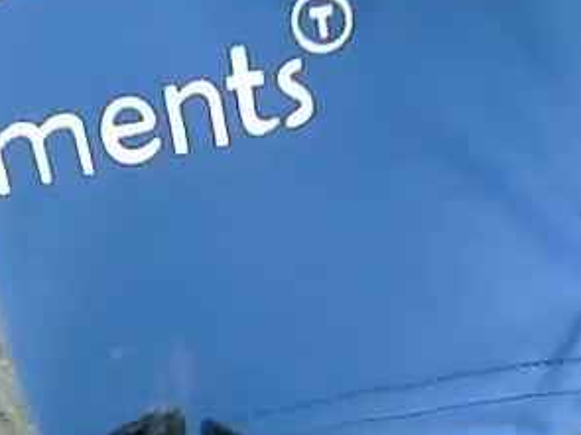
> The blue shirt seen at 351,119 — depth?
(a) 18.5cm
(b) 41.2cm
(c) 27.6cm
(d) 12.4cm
a
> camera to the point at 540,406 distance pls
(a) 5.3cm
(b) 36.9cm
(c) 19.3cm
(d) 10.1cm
c
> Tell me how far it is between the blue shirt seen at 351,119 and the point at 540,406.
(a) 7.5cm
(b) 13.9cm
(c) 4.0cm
a
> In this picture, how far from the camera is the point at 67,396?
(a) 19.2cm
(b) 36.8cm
a
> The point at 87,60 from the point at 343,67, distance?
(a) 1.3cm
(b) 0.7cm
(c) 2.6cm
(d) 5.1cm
d
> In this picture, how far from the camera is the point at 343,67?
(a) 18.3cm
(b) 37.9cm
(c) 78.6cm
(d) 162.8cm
a
